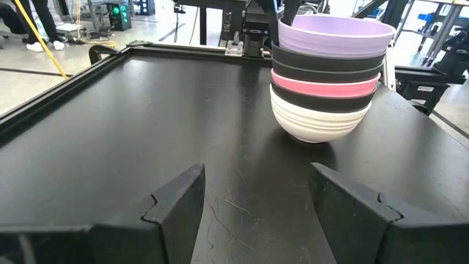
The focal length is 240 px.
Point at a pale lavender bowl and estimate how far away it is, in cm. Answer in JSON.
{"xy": [333, 36], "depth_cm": 24.0}
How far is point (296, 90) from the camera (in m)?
0.284
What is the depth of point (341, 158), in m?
0.357
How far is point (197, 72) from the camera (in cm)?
60.9
